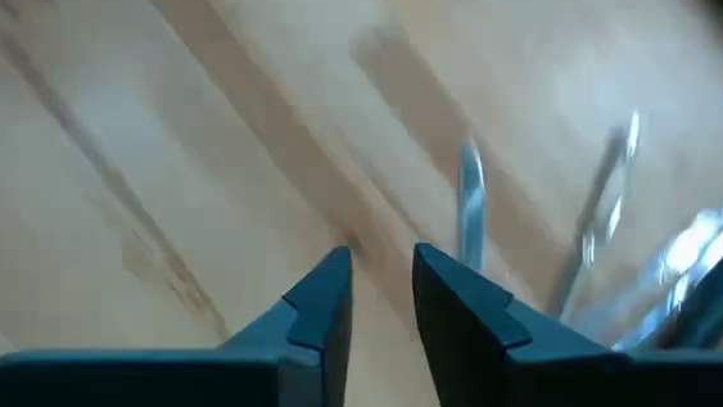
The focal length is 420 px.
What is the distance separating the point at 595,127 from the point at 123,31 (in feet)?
1.183

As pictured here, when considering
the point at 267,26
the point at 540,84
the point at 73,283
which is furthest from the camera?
the point at 540,84

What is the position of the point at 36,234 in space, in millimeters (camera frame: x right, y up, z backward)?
(-188, -18, -233)

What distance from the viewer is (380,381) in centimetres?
27.9

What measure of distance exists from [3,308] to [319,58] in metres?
0.243

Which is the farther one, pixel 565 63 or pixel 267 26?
pixel 565 63

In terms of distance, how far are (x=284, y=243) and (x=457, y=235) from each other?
124 mm

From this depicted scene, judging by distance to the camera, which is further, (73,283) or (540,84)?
(540,84)

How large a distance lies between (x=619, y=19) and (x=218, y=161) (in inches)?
14.28

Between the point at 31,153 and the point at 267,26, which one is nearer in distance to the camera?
the point at 31,153

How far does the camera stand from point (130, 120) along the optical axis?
253mm

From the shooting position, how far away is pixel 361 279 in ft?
0.927

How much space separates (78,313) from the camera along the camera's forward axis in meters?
0.235

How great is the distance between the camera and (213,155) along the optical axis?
0.867ft

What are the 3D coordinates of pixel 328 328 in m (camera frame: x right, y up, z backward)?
(-0.005, -0.019, -0.064)

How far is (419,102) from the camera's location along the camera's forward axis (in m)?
0.308

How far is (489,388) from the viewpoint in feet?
0.214

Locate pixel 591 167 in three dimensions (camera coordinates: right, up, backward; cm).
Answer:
(18.7, 2.9, -34.4)

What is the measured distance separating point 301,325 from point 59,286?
23.8 cm

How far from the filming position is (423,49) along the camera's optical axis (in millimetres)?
313

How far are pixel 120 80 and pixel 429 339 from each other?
254 mm

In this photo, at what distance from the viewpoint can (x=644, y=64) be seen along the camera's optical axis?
372 mm

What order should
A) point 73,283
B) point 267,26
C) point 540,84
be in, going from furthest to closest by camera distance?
point 540,84, point 267,26, point 73,283
